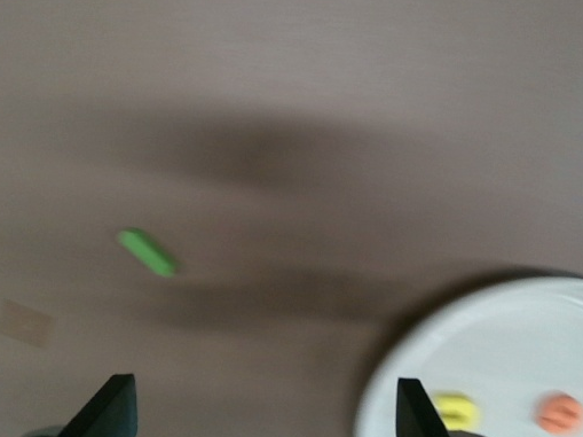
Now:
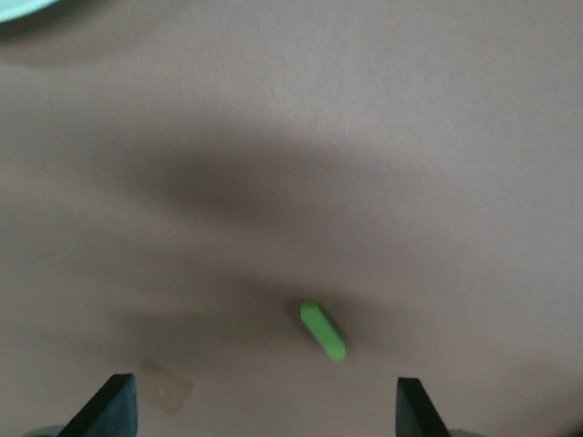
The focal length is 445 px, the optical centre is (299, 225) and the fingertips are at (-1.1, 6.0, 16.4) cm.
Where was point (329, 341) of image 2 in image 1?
[150, 259]
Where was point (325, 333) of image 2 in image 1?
[147, 253]
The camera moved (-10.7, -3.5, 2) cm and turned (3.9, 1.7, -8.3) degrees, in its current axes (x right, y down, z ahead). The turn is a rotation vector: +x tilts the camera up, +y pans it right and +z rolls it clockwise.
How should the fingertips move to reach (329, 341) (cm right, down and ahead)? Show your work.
Match in image 1: (150, 259)
Lens distortion: small
With the camera's turn undone = (150, 259) rotated by (-3.9, -1.7, 8.3) degrees = (129, 267)
Shift in x = 129 - 329 = -200 px
Pixels from centre = 129 - 299 = -170 px
Depth = (focal length * move right - pixels from centre * move ahead) / shift = (445 * (-10.7) - (-170) * 2) / (-200) = (-4761.5 - (-340)) / (-200) = -4421.5 / (-200) = 22.1 cm
Right of the camera = (x - centre x) * depth / focal length = (329 - 299) * 22.1 / 445 = 1.5 cm
Down from the camera = (y - centre y) * depth / focal length = (341 - 225) * 22.1 / 445 = 5.8 cm
From the fingertips = (right, down, depth) - fingertips = (1.5, 5.8, 22.1) - (-1.1, 6.0, 16.4) = (2.6, -0.2, 5.7) cm
Between the fingers? no
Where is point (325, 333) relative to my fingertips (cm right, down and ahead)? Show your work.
Match in image 1: (147, 253)
Lens distortion: small
With the camera's turn undone = (147, 253) rotated by (-3.9, -1.7, 8.3) degrees = (127, 260)
Shift in x = 127 - 325 = -198 px
Pixels from centre = 127 - 299 = -172 px
Depth = (focal length * move right - pixels from centre * move ahead) / shift = (445 * (-10.7) - (-172) * 2) / (-198) = (-4761.5 - (-344)) / (-198) = -4417.5 / (-198) = 22.3 cm
Right of the camera = (x - centre x) * depth / focal length = (325 - 299) * 22.3 / 445 = 1.3 cm
Down from the camera = (y - centre y) * depth / focal length = (333 - 225) * 22.3 / 445 = 5.4 cm
From the fingertips = (right, down, depth) - fingertips = (1.3, 5.4, 22.3) - (-1.1, 6.0, 16.4) = (2.4, -0.6, 5.9) cm
Between the fingers? no
